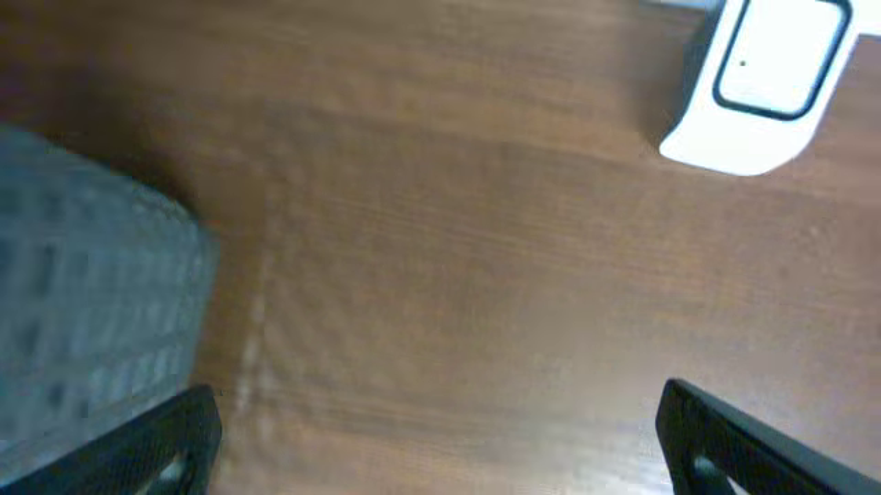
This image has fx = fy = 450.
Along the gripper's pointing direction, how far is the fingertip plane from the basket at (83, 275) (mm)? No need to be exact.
Still 141 millimeters.
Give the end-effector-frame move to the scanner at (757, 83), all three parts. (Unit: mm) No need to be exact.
The fingertips need to go 225 millimeters right, 40 millimeters up and 266 millimeters forward.
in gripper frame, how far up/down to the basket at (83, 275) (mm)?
The up/down move of the end effector in its own frame that lines it up with the basket at (83, 275) is 49 millimeters down.
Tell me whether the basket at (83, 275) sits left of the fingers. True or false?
true
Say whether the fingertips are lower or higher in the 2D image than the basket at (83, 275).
The fingertips are lower in the 2D image.
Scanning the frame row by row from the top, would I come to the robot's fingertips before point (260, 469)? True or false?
True.
